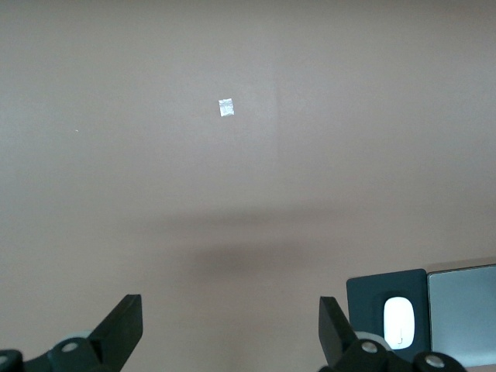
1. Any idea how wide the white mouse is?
0.059 m
